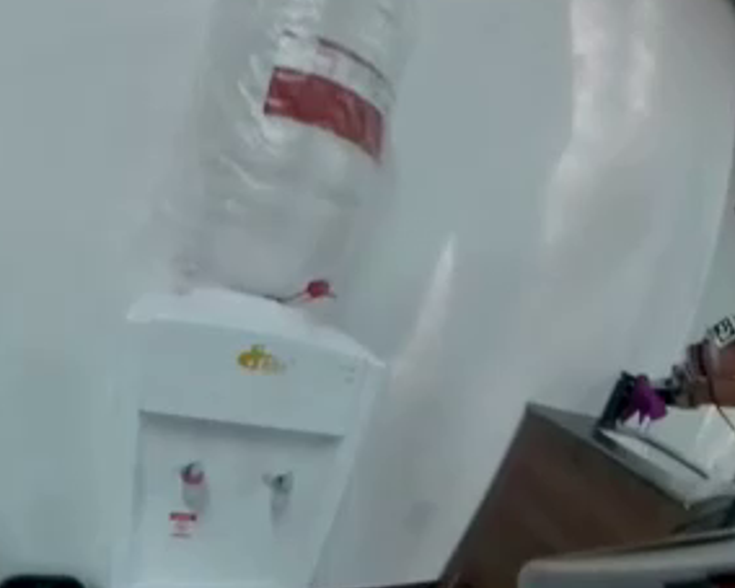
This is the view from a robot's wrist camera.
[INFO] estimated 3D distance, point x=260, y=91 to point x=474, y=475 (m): 1.010
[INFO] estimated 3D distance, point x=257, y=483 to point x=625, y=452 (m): 0.942
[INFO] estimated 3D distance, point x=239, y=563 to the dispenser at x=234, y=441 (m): 0.206
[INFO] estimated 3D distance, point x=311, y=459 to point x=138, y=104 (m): 0.564
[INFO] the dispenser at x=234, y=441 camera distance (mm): 404
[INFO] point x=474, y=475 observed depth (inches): 39.6
